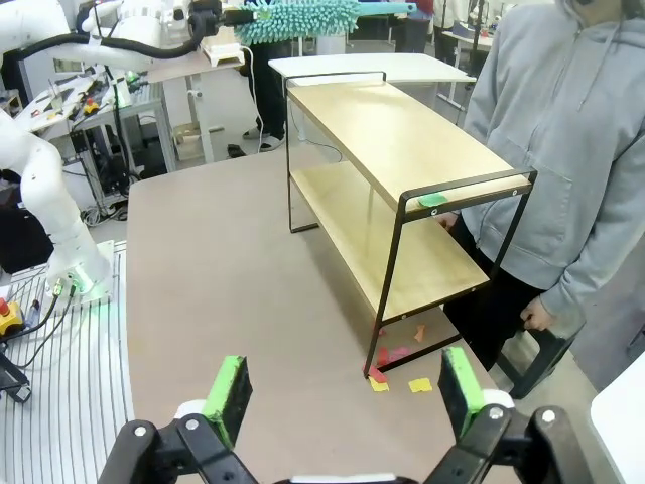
Question: How far does the point at (100, 208) lie from the point of view of this shot? Reply in plain English.
Answer: In camera coordinates, the point at (100, 208) has a depth of 2196 millimeters.

Question: Could you check if the small green scrap at (433, 200) is closer to the camera than 550 millimeters? (Y/N)
Answer: Y

Question: Find the real distance, not the image one, between the duster at (297, 17) and the small green scrap at (433, 200). Reply in plain English.
Answer: A straight line from the duster at (297, 17) to the small green scrap at (433, 200) would be 602 millimeters long.

Question: How far is the shelf at (404, 140) from where the picture was taken? Reply in plain English.
Answer: The depth of the shelf at (404, 140) is 458 millimeters.

Question: how far away is the duster at (297, 17) from the camera in this shot
Reply in plain English.
Answer: The estimated depth of the duster at (297, 17) from the camera is 693 millimeters.

Question: Is the point at (477, 282) more remote from the camera than the point at (124, 156)? (Y/N)
Answer: N

Question: How far away from the viewer does the point at (162, 405) sit? Reply in plain English.
Answer: From where the picture was taken, the point at (162, 405) is about 525 millimeters away.

